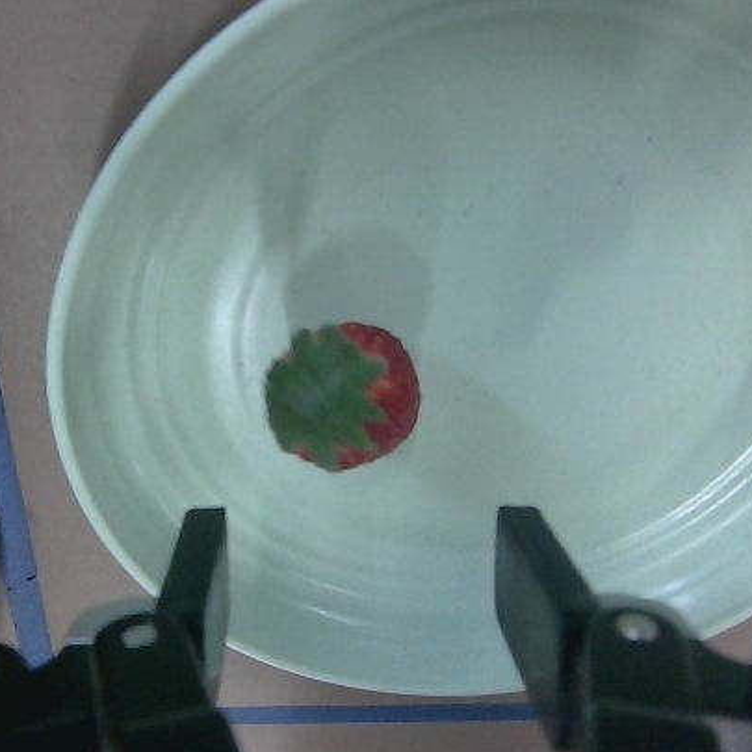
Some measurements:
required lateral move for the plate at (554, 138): Right.
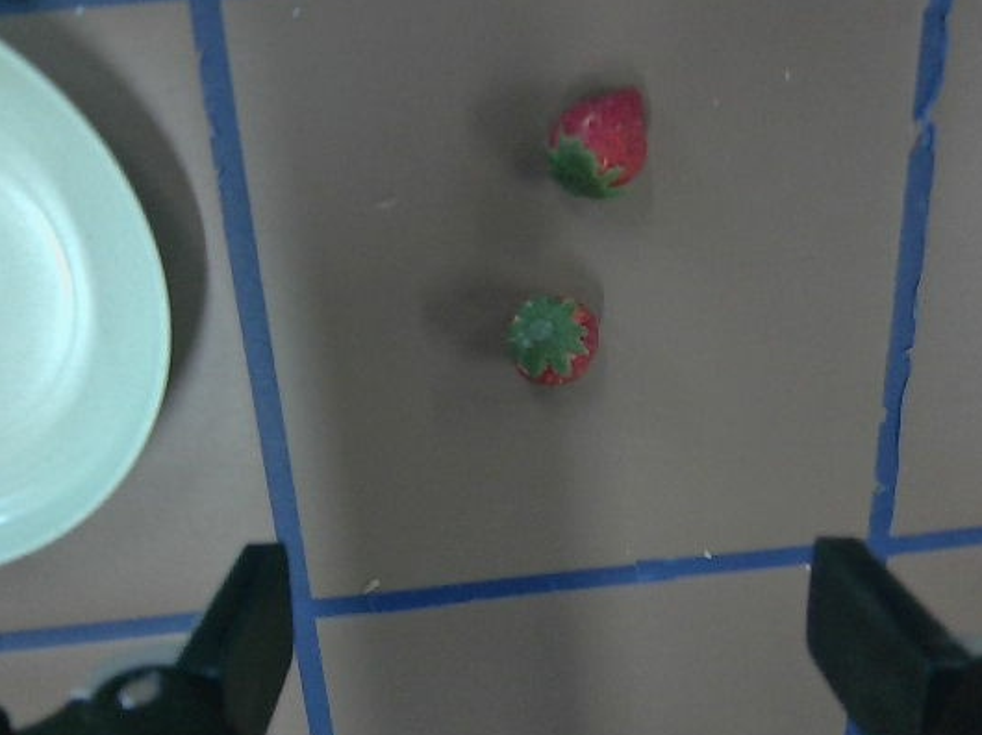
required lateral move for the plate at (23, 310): Left.
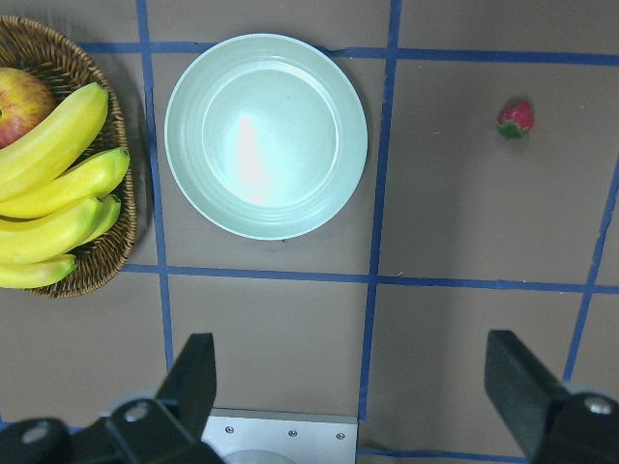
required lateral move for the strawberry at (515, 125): Right.
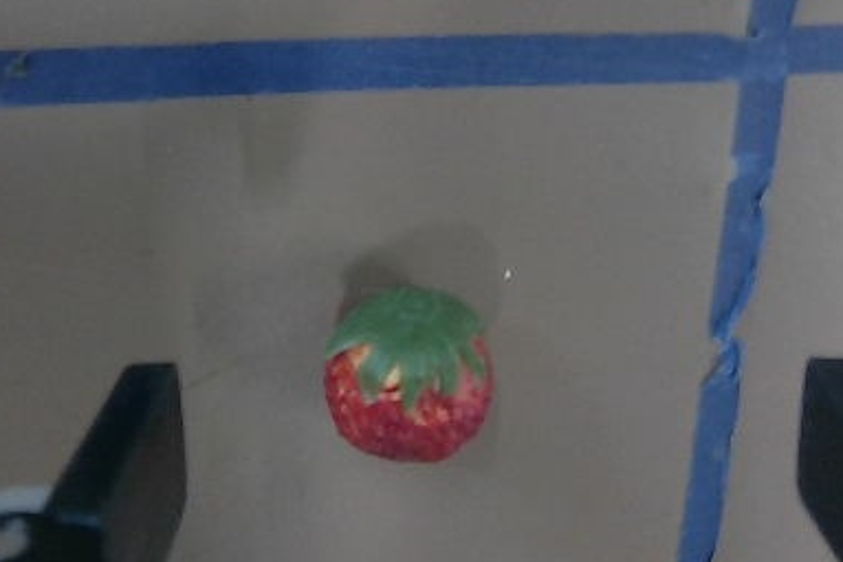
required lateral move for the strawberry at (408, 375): Left.
